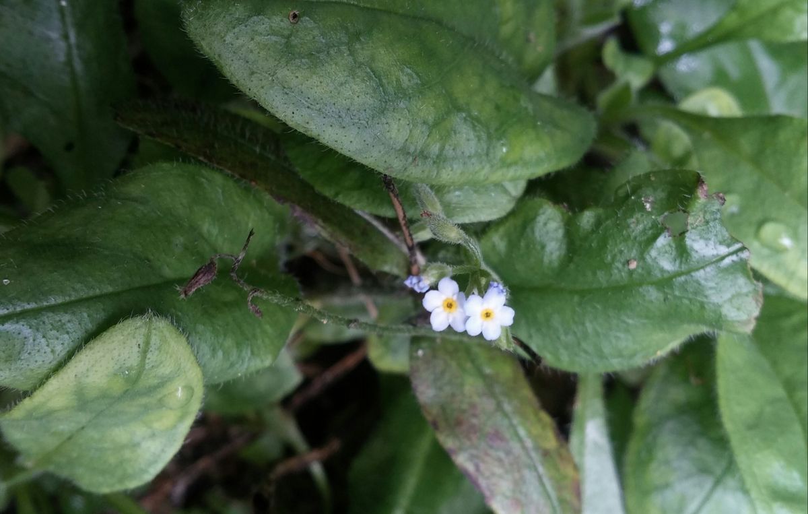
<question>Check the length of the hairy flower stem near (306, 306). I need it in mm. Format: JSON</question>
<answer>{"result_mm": 43}</answer>
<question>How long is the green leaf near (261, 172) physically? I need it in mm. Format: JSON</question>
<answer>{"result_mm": 52}</answer>
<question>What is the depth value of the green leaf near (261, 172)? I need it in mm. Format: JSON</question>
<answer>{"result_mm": 155}</answer>
